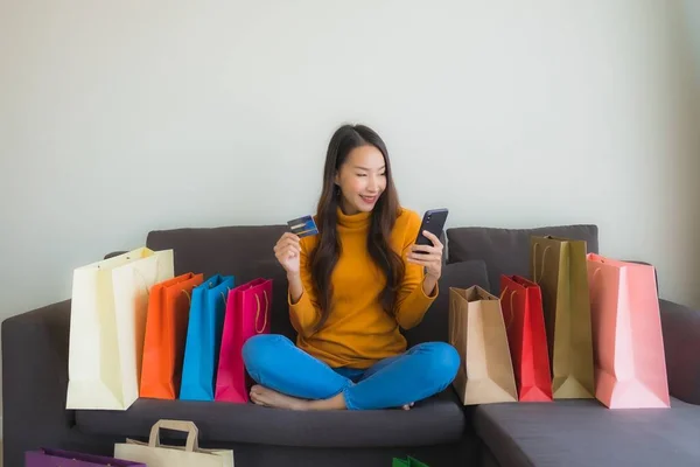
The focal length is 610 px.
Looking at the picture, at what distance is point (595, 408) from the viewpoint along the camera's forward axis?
58.2 inches

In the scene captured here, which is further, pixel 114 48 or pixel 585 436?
pixel 114 48

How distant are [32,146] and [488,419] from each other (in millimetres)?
1945

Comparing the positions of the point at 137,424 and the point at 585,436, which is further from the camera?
the point at 137,424

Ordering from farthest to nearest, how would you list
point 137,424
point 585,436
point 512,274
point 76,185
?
point 76,185 > point 512,274 > point 137,424 > point 585,436

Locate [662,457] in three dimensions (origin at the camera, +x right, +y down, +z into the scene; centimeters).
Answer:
(60, 43, 117)

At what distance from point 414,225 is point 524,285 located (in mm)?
368

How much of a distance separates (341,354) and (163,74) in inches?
50.0

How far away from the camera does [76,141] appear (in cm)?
231

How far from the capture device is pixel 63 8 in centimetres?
228

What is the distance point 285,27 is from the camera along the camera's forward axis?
2.22 metres

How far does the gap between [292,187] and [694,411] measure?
1.45m

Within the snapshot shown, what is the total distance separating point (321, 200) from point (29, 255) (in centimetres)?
130

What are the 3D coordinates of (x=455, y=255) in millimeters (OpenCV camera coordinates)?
(360, 74, 2068)

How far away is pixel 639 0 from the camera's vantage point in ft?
7.13

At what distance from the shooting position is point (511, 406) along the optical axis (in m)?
1.49

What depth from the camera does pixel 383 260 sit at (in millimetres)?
1754

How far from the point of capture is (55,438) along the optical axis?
5.24ft

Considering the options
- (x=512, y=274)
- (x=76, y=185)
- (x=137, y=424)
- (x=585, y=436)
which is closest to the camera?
(x=585, y=436)

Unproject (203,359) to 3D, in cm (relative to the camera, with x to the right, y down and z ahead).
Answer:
(-39, 34, 163)

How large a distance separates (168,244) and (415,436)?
108 cm

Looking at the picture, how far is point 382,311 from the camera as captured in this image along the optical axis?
1.78 meters

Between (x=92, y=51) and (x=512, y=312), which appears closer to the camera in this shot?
(x=512, y=312)
